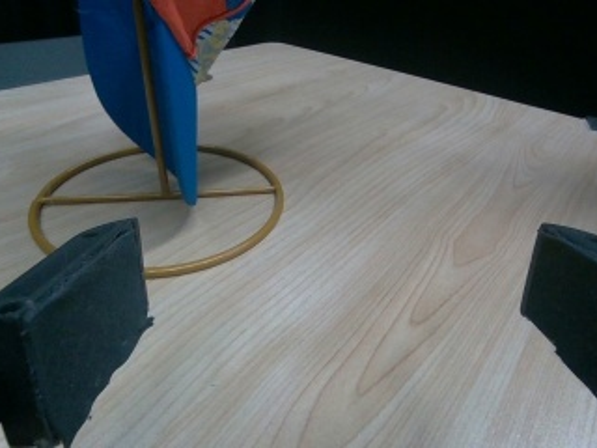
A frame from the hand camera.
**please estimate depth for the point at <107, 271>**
That's 77 mm.

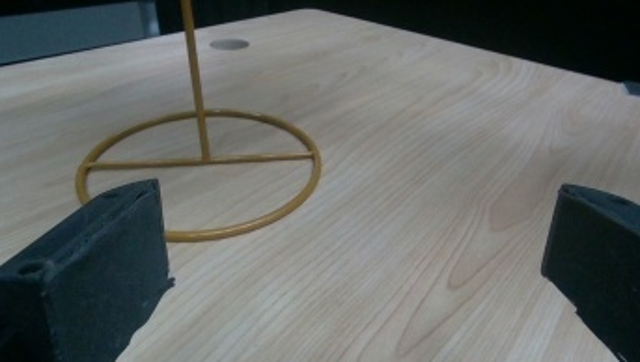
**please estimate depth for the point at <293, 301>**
That's 187 mm.

